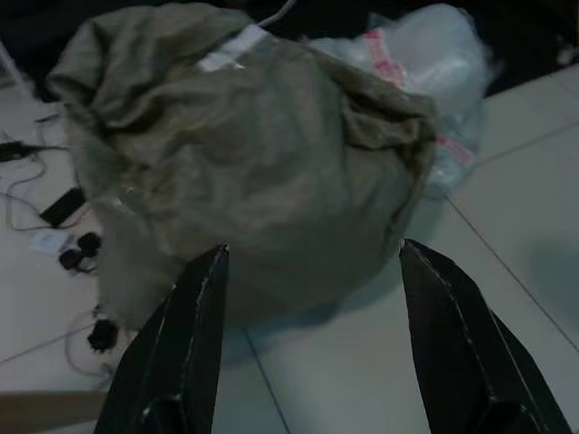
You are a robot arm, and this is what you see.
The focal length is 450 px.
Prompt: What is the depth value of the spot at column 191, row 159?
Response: 568 millimetres.

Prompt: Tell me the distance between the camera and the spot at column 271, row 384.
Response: 795 millimetres.

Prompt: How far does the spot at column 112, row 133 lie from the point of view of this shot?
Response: 597 millimetres.

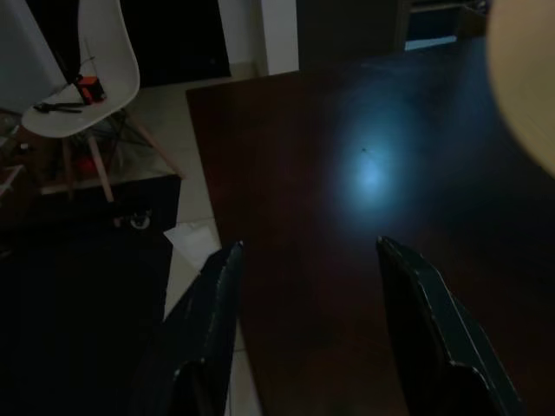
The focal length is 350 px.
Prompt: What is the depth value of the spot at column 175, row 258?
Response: 1057 millimetres.

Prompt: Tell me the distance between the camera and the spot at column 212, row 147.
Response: 440 millimetres.

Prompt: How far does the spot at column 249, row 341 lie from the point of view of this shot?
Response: 240 millimetres.

